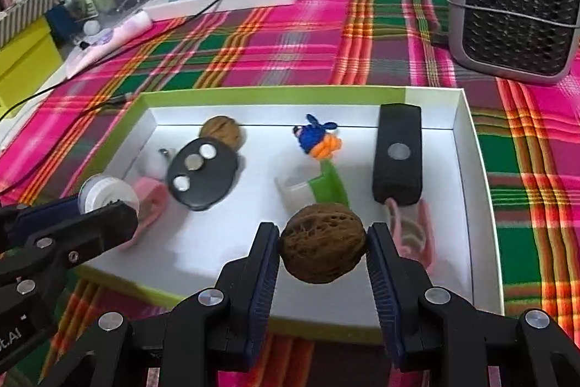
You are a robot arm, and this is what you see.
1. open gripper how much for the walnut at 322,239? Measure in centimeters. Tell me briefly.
roughly 2.9 cm
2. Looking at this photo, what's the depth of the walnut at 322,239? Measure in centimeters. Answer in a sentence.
Its depth is about 10.6 cm.
